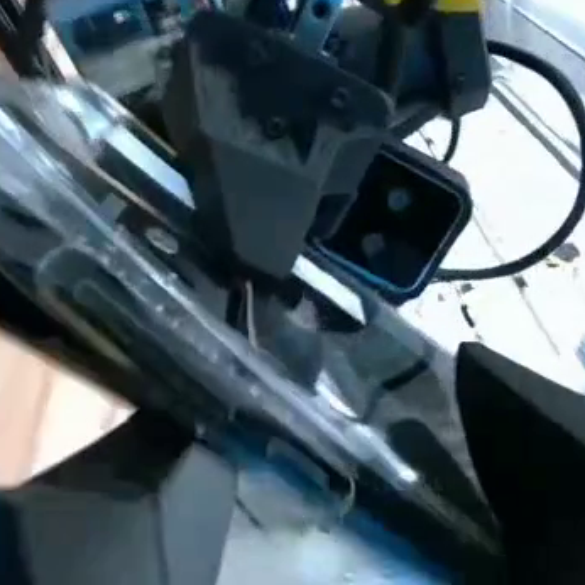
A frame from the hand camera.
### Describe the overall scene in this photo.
A close, blurry view shows a shiny, clear plastic-like item stretching diagonally across the frame, with dark angular gripper parts around it. Behind it are a black open-fronted box shape, a curved black cable and a bright, pale surface with small dark bits on it.

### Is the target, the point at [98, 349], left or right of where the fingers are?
The answer is left.

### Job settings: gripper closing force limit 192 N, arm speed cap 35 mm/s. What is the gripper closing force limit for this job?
192 N

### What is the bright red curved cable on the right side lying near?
The cable is black, not red.

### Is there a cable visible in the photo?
Yes, a cable is visible.

